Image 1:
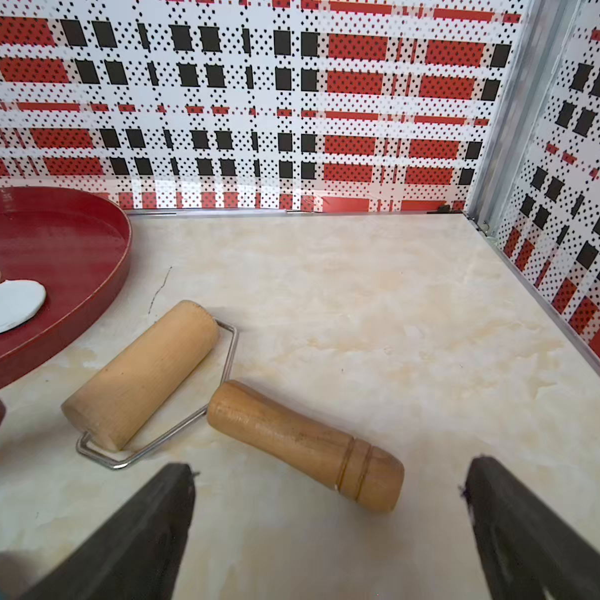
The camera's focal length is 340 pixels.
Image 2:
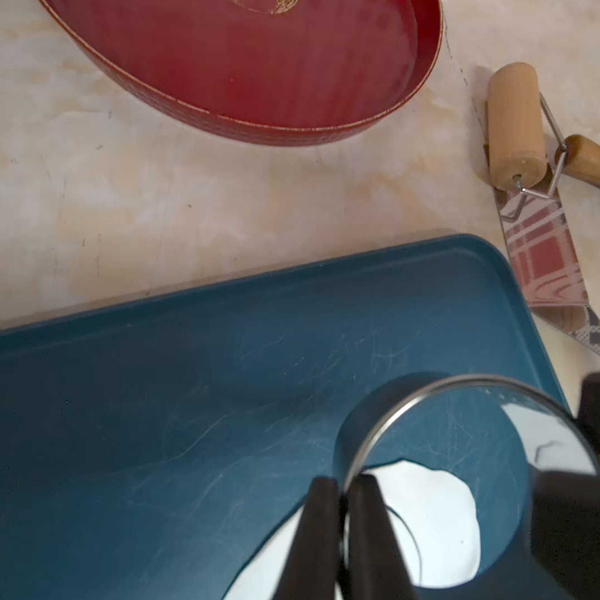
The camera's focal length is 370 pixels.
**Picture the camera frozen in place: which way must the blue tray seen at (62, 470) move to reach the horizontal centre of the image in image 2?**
right

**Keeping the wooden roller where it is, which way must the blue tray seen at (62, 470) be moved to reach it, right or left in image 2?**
right

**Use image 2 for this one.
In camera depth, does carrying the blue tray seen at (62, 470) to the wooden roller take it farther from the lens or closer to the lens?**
farther

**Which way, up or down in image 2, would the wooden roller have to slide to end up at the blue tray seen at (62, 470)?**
down

